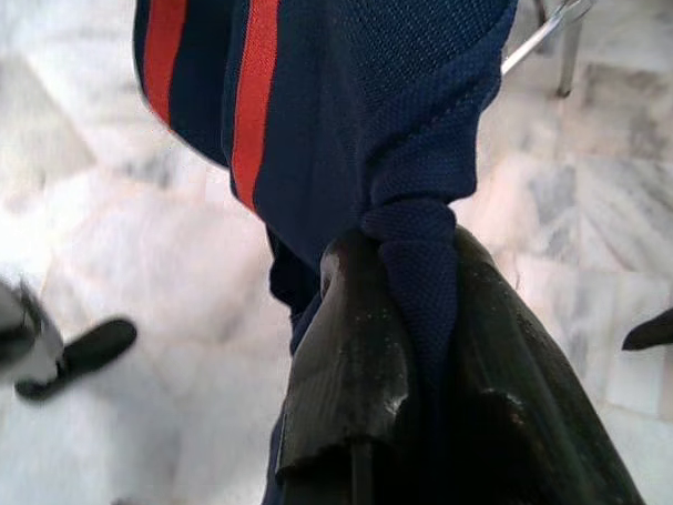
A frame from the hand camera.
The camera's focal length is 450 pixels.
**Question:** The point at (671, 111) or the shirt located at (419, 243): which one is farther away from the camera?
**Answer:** point at (671, 111)

